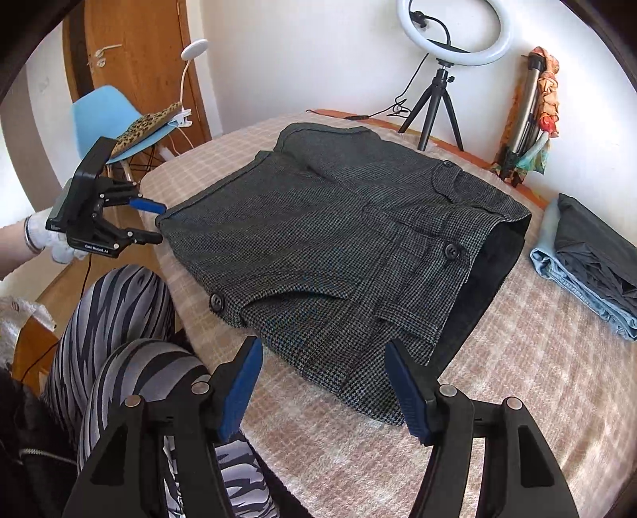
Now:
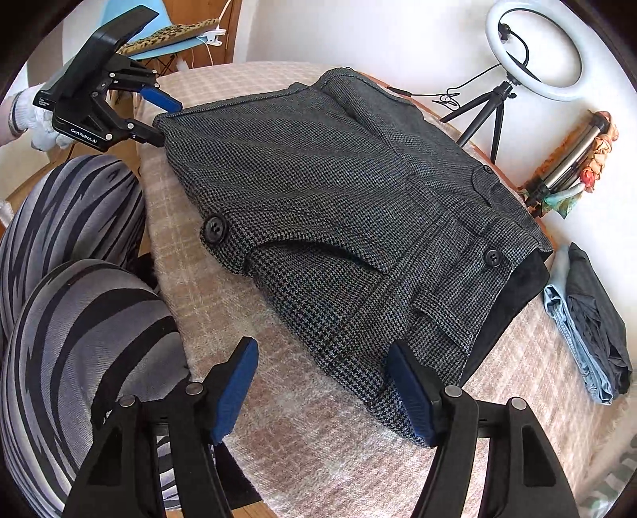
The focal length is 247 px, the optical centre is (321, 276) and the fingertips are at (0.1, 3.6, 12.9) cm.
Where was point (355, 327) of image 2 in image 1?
[316, 343]
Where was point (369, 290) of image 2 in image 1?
[332, 315]
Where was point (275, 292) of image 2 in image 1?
[259, 333]
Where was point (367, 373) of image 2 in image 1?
[328, 373]
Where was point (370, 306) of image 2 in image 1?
[331, 325]
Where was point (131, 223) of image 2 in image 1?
[163, 309]
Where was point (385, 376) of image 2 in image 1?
[347, 373]
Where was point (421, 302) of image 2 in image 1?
[381, 312]
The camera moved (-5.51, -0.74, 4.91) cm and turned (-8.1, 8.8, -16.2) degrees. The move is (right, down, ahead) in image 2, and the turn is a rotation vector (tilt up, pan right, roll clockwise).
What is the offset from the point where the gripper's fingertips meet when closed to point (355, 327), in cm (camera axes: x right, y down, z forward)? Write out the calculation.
Same point in image 1: (316, 343)
Lens distortion: small
With the camera's turn undone = (316, 343) rotated by (8.1, -8.8, 16.2) degrees = (265, 299)
Parallax in x = 265 - 355 = -90 px
Pixels from centre = 265 - 321 = -56 px
Depth = (focal length × move right - pixels from centre × move ahead) / parallax = (247 × (-5.51) - (-56) × 4.91) / (-90) = (-1360.97 - (-274.96)) / (-90) = -1086.01 / (-90) = 12.1 cm
Right of the camera = (x - centre x) × depth / focal length = (355 - 321) × 12.1 / 247 = 1.7 cm
Down from the camera = (y - centre y) × depth / focal length = (327 - 276) × 12.1 / 247 = 2.5 cm
Offset = (right, down, depth) - fingertips = (1.7, 2.5, 12.1) - (0.1, 3.6, 12.9) = (1.6, -1.1, -0.8) cm
Between the fingers? maybe
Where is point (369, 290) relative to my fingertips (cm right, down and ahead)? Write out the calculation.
Same point in image 1: (332, 315)
Lens distortion: small
With the camera's turn undone = (332, 315) rotated by (8.1, -8.8, 16.2) degrees = (288, 276)
Parallax in x = 288 - 369 = -81 px
Pixels from centre = 288 - 321 = -33 px
Depth = (focal length × move right - pixels from centre × move ahead) / parallax = (247 × (-5.51) - (-33) × 4.91) / (-81) = (-1360.97 - (-162.03)) / (-81) = -1198.94 / (-81) = 14.8 cm
Right of the camera = (x - centre x) × depth / focal length = (369 - 321) × 14.8 / 247 = 2.9 cm
Down from the camera = (y - centre y) × depth / focal length = (290 - 276) × 14.8 / 247 = 0.8 cm
Offset = (right, down, depth) - fingertips = (2.9, 0.8, 14.8) - (0.1, 3.6, 12.9) = (2.8, -2.8, 1.9) cm
Between the fingers? no
